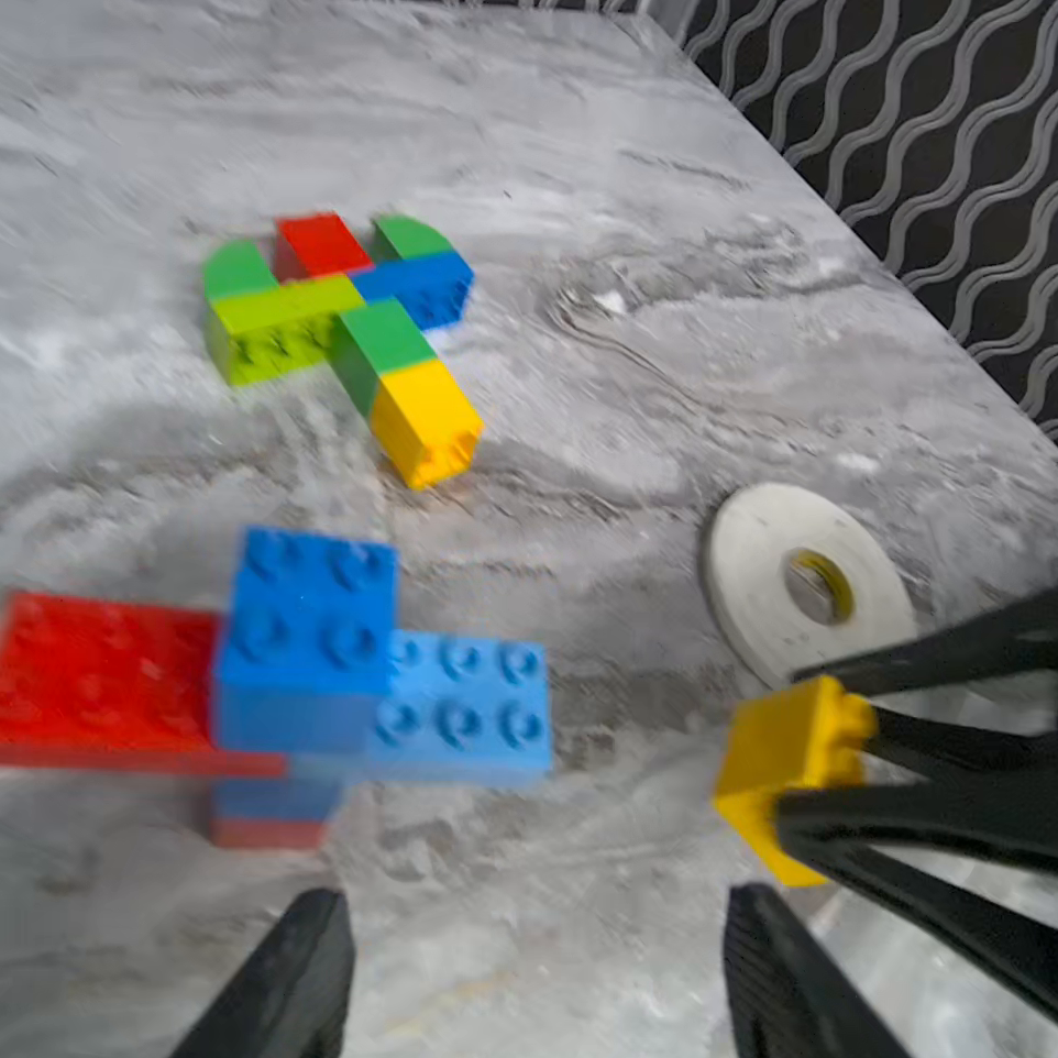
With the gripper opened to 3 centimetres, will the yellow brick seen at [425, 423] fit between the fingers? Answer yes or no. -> No.
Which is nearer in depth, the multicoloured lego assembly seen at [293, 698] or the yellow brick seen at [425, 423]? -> multicoloured lego assembly
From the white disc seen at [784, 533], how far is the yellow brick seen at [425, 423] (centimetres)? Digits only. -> 19.9
